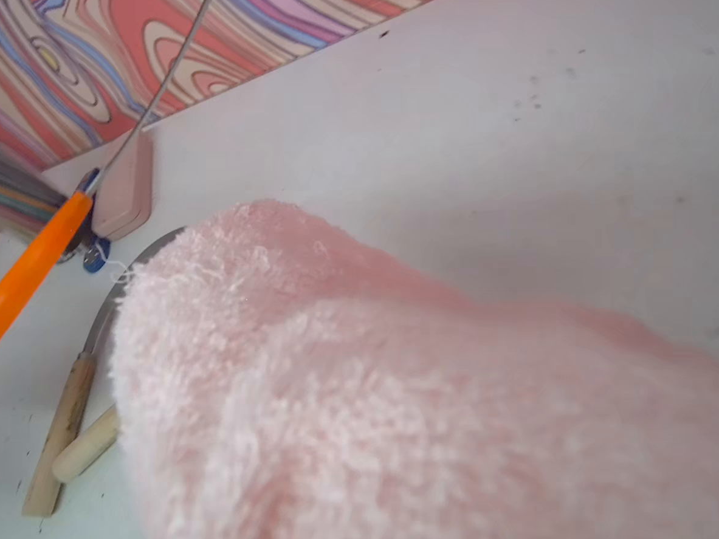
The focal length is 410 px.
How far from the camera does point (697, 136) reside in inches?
11.53

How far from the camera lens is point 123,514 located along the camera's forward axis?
11.64 inches

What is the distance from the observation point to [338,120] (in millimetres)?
421

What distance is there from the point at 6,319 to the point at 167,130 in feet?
1.406

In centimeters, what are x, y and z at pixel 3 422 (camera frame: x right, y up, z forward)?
(-39.5, -16.0, 39.0)

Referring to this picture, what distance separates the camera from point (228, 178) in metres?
0.445

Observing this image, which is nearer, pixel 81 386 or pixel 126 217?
pixel 81 386

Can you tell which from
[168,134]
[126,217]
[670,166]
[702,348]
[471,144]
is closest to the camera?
[702,348]

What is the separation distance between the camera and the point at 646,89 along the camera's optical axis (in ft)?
1.051

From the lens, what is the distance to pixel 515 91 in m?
0.360

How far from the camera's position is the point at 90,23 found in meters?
0.490

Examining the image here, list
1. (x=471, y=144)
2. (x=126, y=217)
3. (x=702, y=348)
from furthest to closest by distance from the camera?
(x=126, y=217) → (x=471, y=144) → (x=702, y=348)

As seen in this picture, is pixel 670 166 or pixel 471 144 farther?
pixel 471 144

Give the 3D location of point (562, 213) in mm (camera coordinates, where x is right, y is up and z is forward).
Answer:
(128, 34, 297)

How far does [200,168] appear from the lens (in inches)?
18.62

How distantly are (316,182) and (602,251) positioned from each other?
227mm

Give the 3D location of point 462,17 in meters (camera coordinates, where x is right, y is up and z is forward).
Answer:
(0.097, 0.233, 0.426)

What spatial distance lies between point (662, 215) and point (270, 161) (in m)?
0.323

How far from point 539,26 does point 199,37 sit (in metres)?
0.400

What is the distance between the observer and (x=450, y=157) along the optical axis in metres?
0.350

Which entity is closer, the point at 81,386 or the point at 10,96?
the point at 81,386

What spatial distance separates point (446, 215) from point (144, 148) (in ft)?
1.387

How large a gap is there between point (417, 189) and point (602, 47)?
0.551 feet
